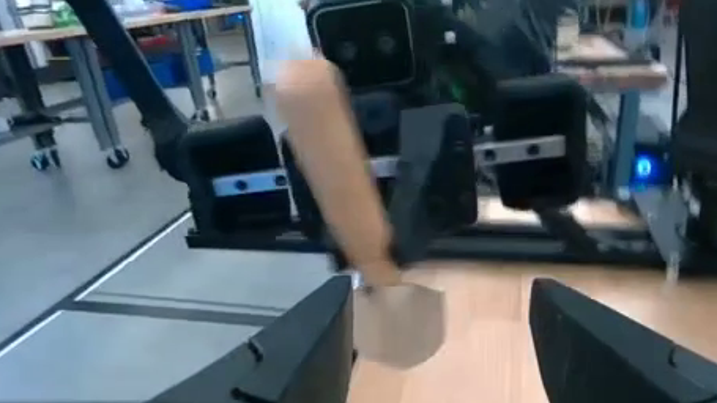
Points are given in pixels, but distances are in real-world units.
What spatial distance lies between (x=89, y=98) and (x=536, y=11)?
388.8 cm

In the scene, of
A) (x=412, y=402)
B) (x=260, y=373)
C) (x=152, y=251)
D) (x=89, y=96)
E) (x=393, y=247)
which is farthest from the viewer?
(x=89, y=96)

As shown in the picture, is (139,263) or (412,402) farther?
(139,263)

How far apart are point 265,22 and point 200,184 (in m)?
5.510

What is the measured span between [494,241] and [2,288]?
248.5 cm

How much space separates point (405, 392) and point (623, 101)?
4.984 feet

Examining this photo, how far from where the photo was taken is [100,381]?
5.654 feet

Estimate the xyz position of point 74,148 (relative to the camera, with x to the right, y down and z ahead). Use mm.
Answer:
(-2321, -431, 4404)

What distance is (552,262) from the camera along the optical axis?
561 mm

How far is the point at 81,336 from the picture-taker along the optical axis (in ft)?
6.487

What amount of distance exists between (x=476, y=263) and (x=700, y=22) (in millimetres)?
321

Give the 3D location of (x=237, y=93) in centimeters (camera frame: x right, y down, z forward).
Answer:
(-118.6, -106.3, 519.8)

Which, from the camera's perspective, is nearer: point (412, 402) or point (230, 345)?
point (412, 402)

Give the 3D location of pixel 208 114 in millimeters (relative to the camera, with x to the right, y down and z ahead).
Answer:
(-1322, -777, 4704)

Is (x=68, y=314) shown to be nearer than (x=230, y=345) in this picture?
No

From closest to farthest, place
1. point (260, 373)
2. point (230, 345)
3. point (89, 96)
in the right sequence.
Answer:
point (260, 373) → point (230, 345) → point (89, 96)

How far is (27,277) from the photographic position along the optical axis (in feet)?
7.965

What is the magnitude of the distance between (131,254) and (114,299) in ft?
1.348

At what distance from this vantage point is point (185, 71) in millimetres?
4573

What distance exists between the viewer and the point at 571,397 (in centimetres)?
8.5

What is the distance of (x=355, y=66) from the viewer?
24.4 cm

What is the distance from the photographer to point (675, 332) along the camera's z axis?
43.2 cm

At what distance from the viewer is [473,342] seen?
17.86 inches
